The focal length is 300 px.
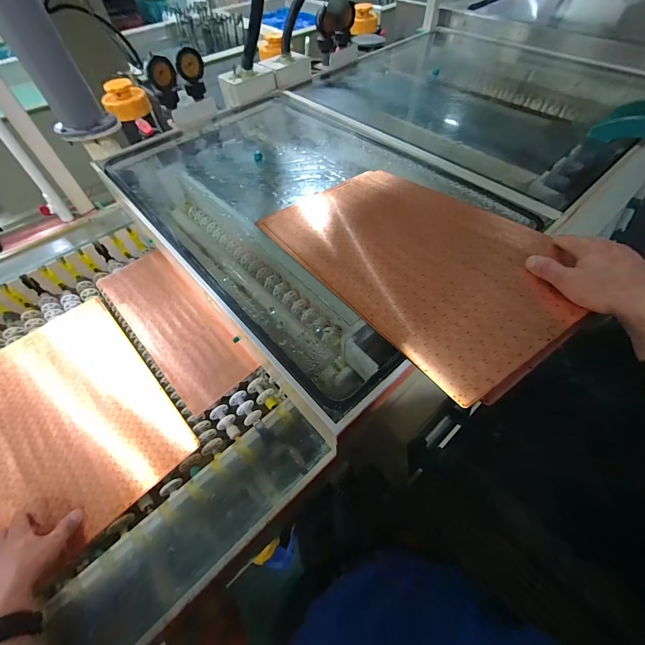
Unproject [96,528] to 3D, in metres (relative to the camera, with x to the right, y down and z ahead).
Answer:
(-0.374, 0.341, 0.500)

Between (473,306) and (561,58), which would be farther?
(561,58)

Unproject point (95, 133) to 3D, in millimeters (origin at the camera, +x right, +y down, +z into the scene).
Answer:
(-617, -515, 819)

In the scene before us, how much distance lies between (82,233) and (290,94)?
0.780m

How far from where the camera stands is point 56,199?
2.751 feet

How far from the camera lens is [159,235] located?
0.638m

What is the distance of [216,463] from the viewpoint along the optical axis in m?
0.490

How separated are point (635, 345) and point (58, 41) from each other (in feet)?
4.181

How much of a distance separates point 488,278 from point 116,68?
2.170 meters

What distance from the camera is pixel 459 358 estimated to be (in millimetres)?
345

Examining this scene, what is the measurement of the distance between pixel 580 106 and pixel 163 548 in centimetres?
171.4

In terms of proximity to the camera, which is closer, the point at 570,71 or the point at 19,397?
the point at 19,397

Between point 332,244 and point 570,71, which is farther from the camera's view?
point 570,71

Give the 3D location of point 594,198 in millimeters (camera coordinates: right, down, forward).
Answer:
(800, -365, 886)

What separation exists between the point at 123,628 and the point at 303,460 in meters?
0.313

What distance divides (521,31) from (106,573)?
2.030 meters

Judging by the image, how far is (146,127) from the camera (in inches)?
37.53

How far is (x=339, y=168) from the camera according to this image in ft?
2.505

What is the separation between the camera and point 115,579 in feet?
1.369

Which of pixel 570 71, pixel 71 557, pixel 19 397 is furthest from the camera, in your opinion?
pixel 570 71

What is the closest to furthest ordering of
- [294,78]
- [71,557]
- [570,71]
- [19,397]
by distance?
[71,557] < [19,397] < [294,78] < [570,71]

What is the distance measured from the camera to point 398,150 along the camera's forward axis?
79.9cm

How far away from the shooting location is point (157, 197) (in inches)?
35.71
